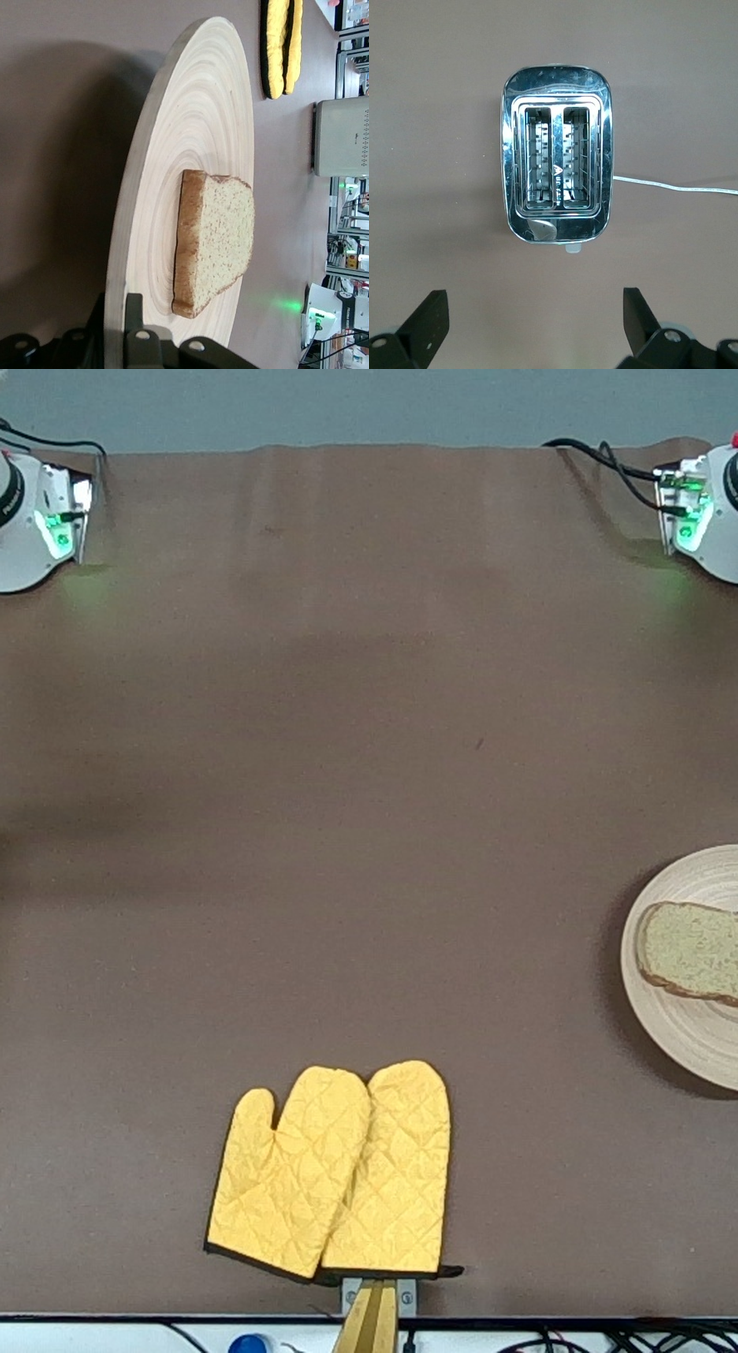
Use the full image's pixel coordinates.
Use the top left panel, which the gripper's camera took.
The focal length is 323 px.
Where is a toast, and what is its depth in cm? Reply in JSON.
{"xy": [215, 241], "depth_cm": 26.5}
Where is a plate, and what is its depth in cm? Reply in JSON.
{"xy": [203, 108], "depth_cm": 23.7}
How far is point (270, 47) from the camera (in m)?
0.513
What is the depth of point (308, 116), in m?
0.932
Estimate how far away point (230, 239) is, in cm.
29.1
